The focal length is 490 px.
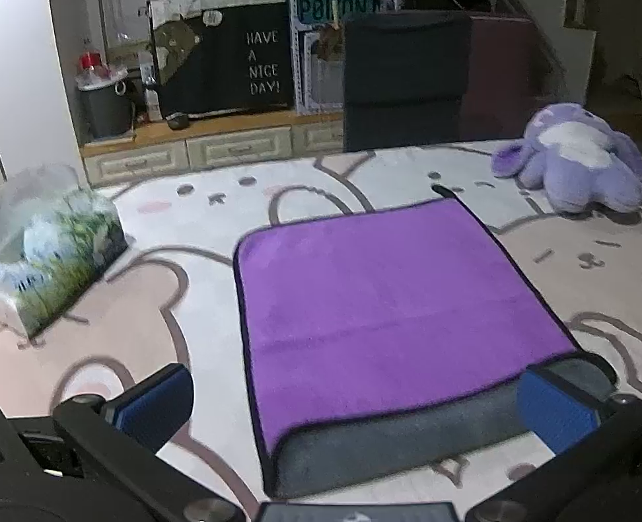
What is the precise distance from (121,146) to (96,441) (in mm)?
2244

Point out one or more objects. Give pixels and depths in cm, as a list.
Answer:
- purple plush toy [574,161]: 57.3 cm
- tissue pack [47,248]: 45.1 cm
- dark chair [403,74]: 126.8 cm
- purple towel [390,299]: 47.0 cm

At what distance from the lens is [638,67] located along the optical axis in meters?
2.512

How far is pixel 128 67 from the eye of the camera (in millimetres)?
2157

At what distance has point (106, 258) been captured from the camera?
0.529 meters

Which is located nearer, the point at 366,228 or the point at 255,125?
the point at 366,228

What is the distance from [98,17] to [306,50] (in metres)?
1.088

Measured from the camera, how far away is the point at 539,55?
2153mm

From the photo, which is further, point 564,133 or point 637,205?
point 564,133

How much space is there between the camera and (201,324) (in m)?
0.460

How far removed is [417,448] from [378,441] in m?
0.028

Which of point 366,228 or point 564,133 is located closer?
point 366,228

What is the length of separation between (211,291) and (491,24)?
181.2cm

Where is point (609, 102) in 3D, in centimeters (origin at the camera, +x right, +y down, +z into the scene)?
(174.3, -96.6, 251.9)

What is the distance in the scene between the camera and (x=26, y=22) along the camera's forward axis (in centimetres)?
162.3

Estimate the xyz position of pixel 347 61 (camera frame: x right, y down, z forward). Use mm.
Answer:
(63, -519, 1211)

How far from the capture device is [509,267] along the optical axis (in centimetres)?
50.2

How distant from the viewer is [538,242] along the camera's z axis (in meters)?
0.543
